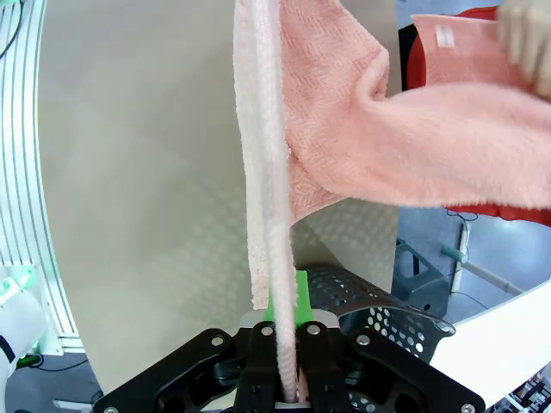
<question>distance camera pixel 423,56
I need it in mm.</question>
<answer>440 millimetres.</answer>
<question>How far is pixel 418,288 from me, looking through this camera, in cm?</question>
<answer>119.4 centimetres.</answer>
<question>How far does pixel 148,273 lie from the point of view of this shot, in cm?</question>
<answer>45.8 centimetres.</answer>
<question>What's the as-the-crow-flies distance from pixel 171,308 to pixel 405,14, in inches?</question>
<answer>67.9 inches.</answer>
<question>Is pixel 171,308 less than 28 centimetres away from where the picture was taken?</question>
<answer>No.</answer>
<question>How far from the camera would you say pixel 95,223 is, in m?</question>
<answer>0.421 metres.</answer>
